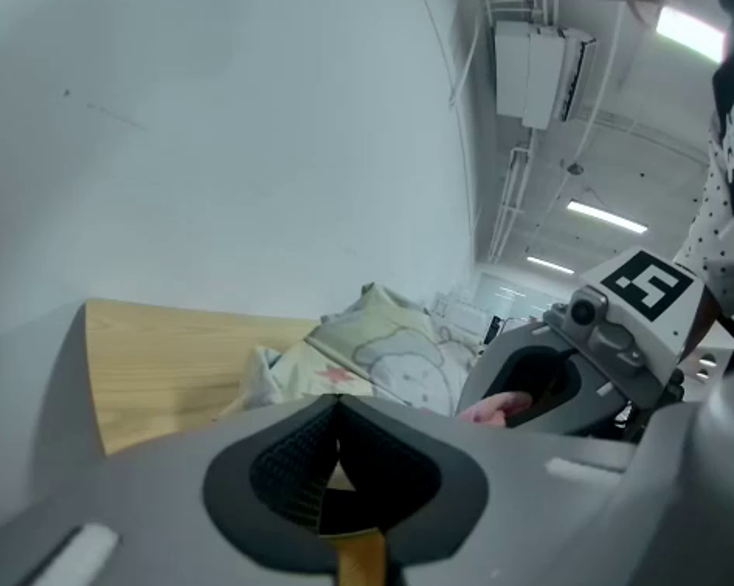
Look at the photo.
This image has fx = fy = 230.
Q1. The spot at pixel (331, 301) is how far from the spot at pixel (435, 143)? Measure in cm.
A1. 96.8 cm.

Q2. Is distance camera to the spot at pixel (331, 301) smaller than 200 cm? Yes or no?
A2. Yes.

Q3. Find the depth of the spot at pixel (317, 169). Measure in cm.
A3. 49.5 cm.

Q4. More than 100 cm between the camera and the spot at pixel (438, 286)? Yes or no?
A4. Yes.

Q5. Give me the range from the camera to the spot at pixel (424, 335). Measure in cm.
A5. 28.7 cm.

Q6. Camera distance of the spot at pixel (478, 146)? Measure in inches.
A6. 82.8 in.

